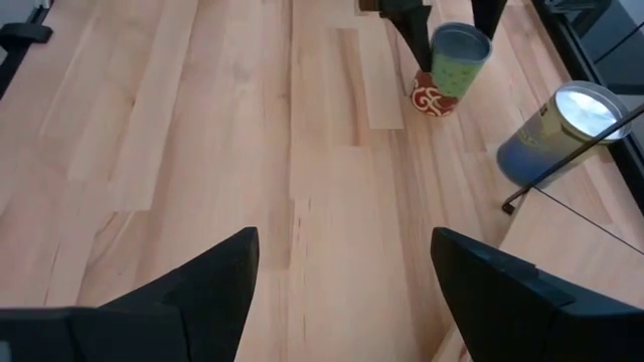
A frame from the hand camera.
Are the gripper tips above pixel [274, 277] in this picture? Yes.
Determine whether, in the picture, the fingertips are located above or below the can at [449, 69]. The fingertips appear below the can at [449, 69] in the picture.
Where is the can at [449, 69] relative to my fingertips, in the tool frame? Using the gripper's own axes, the move from the fingertips to the can at [449, 69] is 124mm to the right, 47mm up and 266mm forward.
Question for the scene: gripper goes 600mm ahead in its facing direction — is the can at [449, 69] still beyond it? No.
